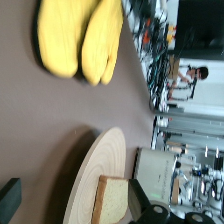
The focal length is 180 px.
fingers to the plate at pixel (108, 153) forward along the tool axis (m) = 0.21
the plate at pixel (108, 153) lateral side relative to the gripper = right
